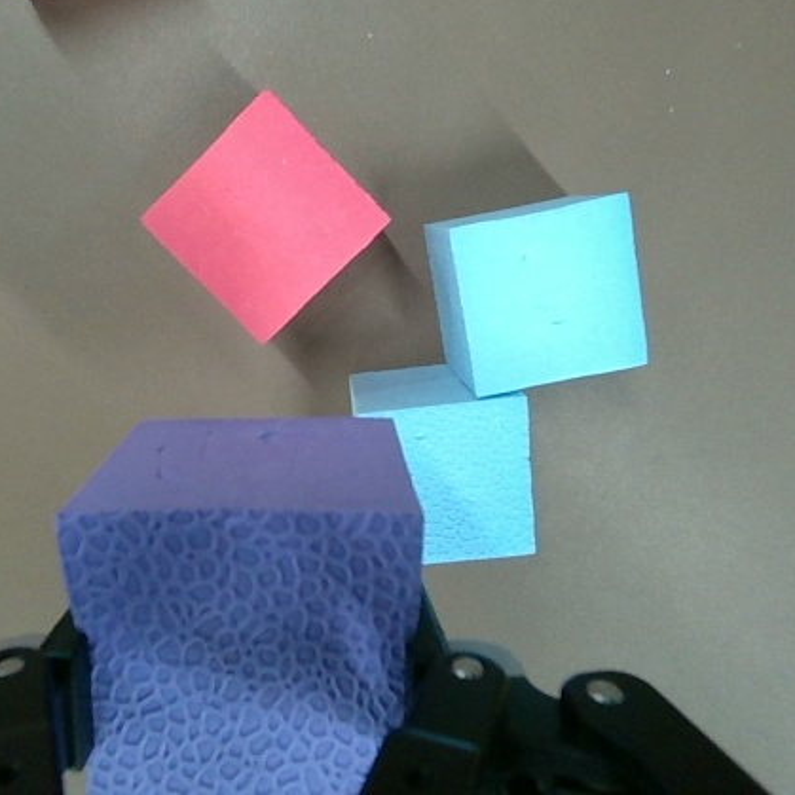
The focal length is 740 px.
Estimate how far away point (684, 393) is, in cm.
31.5
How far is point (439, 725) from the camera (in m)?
0.096
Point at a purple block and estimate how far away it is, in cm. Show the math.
Pixel: (241, 553)
Opposite edges: (71, 606), (418, 606)
Size in pixels = 418 − 71 = 347 px
Real size ≈ 6.0 cm
Distance = focal length × real size ÷ size in pixels = 740 × 6.0 ÷ 347 = 12.8 cm
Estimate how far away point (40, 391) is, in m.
0.321
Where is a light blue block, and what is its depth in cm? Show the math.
Pixel: (536, 281)
Opposite edges: (524, 207), (558, 380)
Size in pixels = √((558 − 524)² + (380 − 207)²) = 176 px
Real size ≈ 6.1 cm
Distance = focal length × real size ÷ size in pixels = 740 × 6.1 ÷ 176 = 25.6 cm
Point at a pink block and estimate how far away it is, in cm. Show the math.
Pixel: (266, 217)
Opposite edges: (200, 282), (328, 154)
Size in pixels = √((328 − 200)² + (282 − 154)²) = 181 px
Real size ≈ 6.0 cm
Distance = focal length × real size ÷ size in pixels = 740 × 6.0 ÷ 181 = 24.5 cm
